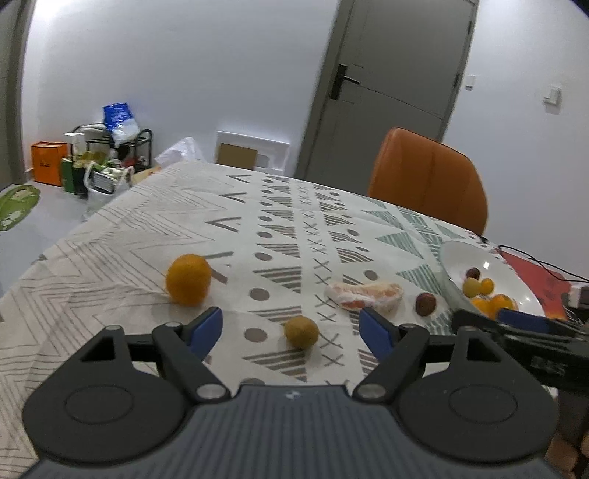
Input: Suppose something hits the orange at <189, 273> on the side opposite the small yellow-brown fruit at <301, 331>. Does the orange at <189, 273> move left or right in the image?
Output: Right
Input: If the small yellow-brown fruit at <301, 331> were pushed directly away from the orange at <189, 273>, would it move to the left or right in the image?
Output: Right
